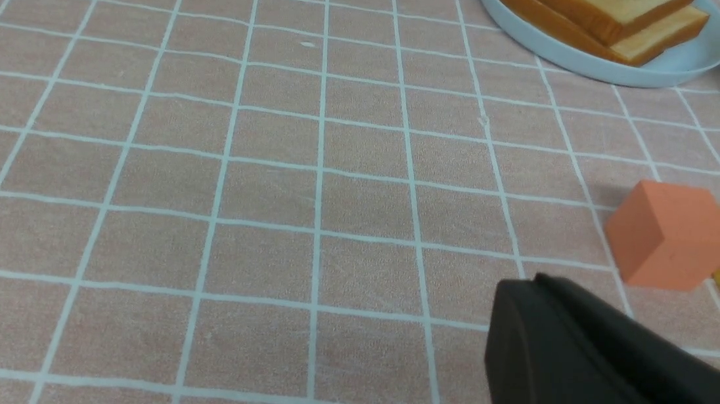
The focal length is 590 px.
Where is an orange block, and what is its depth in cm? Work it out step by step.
Pixel: (664, 234)
Opposite edges: (662, 183), (662, 288)
Size in the image = 288 - 183 = 105 px
True size ≈ 5.0 cm
Depth = focal length × true size / size in the image = 590 × 5.0 / 105 = 28.1 cm
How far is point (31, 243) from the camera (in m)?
0.250
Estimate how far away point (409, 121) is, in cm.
34.1
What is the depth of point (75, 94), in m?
0.314
